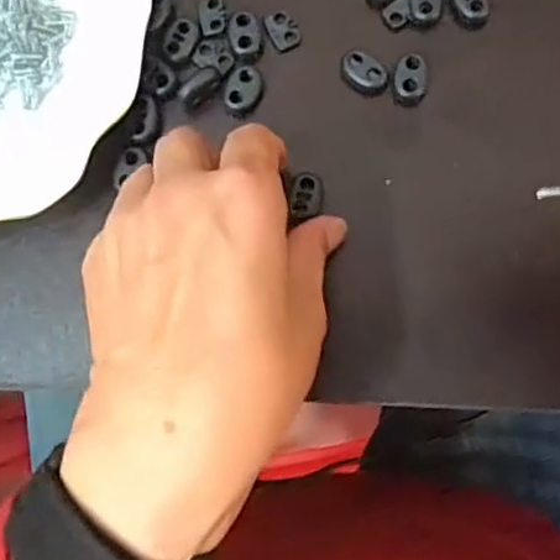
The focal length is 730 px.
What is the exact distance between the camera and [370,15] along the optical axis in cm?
31.1

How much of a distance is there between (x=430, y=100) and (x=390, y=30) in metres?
0.037

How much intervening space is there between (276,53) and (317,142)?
4.4 cm

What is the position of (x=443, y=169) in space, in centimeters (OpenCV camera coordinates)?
(6.9, -4.7, 30.2)

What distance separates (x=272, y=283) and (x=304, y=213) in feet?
0.282

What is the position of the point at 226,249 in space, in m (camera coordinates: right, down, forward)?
(-0.015, -0.009, 0.210)

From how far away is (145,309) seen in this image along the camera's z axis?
0.212m

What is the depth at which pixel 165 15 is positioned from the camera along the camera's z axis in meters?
0.311

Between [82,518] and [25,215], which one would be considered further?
[25,215]

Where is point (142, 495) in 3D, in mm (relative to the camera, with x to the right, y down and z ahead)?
(-35, 56, 197)

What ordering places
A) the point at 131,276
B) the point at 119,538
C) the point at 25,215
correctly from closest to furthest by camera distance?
the point at 119,538 → the point at 131,276 → the point at 25,215

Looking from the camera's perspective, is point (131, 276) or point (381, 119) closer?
point (131, 276)

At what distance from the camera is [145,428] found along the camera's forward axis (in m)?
0.199

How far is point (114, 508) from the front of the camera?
0.198 meters

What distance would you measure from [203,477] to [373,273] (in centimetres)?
13.3

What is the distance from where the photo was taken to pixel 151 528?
0.643 ft

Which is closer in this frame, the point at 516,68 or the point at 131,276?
the point at 131,276

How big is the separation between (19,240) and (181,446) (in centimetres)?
15.0

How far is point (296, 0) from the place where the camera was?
315 mm

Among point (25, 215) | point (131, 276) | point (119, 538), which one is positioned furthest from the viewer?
point (25, 215)

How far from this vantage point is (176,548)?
0.196 meters

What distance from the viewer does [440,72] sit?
30.7cm

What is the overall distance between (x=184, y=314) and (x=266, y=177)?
0.049m
